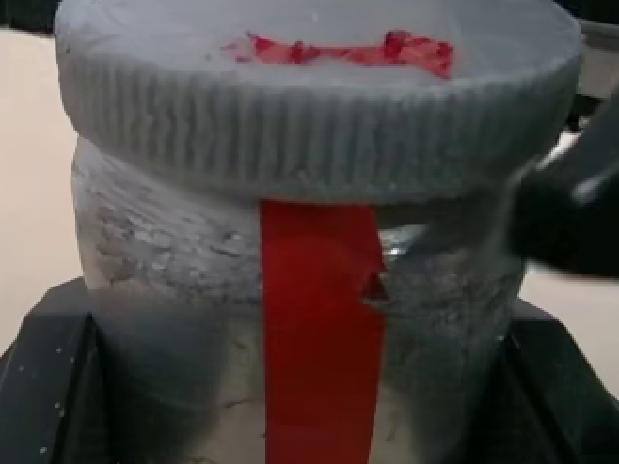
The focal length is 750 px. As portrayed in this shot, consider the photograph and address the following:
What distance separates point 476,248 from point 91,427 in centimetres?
3.9

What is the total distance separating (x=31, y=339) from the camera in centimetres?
7.0

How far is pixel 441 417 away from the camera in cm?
7.0

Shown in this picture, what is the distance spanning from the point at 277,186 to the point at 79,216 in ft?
0.075

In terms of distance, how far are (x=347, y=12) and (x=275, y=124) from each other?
0.019m

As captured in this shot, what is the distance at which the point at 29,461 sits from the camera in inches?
2.26

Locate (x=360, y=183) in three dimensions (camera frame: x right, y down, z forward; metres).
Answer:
(0.004, -0.004, 0.056)

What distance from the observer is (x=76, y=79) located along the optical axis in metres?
0.061

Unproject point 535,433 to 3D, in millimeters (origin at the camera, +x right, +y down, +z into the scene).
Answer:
(20, 18, 67)

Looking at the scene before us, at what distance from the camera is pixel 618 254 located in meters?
0.057

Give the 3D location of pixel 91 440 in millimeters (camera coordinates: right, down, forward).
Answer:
(-21, 20, 68)

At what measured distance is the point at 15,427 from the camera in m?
0.060

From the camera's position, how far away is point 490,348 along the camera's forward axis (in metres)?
0.071

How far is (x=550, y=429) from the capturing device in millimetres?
66

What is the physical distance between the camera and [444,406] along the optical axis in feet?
0.228
